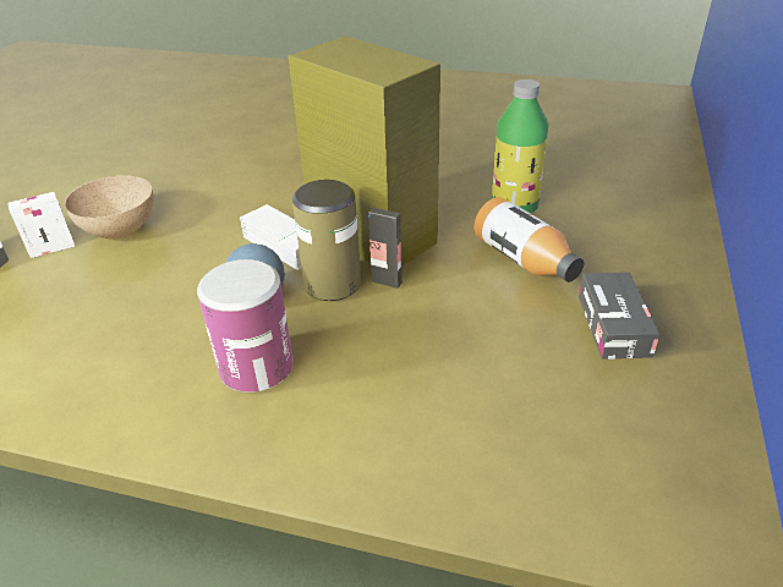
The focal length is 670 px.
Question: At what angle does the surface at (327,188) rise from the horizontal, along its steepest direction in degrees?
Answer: 0

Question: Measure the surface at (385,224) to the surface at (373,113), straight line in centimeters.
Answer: 11.6

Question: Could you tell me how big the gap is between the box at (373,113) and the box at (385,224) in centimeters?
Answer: 1.0

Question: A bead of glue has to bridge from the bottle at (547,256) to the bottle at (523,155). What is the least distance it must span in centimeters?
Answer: 3.7

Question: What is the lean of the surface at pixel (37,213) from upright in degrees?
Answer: 0

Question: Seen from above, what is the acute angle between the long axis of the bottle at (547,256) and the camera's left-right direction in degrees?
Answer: 55

